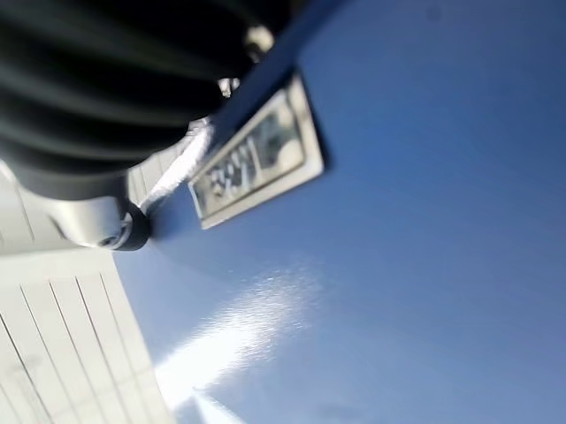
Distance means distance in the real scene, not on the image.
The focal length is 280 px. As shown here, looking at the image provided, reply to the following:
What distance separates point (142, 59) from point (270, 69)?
0.03 metres

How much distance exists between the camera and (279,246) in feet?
0.32

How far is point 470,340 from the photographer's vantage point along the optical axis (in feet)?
0.20

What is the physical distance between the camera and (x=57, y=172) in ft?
0.28

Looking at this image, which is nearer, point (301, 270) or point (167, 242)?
point (301, 270)

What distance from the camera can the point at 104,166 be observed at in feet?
0.29

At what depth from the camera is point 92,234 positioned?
0.13 metres

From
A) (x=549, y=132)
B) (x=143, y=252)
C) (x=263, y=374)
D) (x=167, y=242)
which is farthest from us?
(x=143, y=252)

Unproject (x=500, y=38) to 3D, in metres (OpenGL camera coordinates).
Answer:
(0.033, 0.027, -0.040)

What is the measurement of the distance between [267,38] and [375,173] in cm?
3.9

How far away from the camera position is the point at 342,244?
7.7 centimetres

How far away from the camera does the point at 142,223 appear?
0.509 ft

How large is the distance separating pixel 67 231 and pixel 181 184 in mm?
64

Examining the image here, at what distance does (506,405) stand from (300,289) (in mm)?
56

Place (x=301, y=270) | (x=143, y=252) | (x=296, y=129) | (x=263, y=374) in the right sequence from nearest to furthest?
(x=296, y=129), (x=301, y=270), (x=263, y=374), (x=143, y=252)

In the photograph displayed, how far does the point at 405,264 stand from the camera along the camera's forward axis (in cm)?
6.7

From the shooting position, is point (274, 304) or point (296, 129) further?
point (274, 304)

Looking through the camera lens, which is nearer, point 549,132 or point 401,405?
point 549,132

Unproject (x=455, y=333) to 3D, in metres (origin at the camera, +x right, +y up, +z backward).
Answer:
(0.041, -0.023, -0.062)

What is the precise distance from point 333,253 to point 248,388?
0.295ft

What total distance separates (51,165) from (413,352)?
10.8cm

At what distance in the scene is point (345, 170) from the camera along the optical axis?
7.0cm

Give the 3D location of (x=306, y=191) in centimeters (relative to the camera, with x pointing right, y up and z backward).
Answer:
(1.0, 1.1, -8.2)
